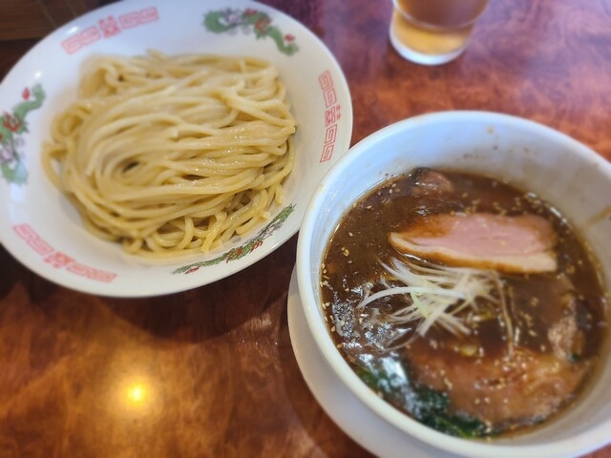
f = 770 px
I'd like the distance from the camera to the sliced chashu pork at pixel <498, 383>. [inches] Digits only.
13.1

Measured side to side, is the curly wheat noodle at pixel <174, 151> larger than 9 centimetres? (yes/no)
yes

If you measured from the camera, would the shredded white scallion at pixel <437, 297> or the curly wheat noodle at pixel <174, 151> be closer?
shredded white scallion

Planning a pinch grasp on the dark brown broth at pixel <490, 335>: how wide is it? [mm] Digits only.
132

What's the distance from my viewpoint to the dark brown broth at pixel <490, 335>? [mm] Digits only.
343

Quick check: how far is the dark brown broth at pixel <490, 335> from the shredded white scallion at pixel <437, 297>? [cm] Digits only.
2.8

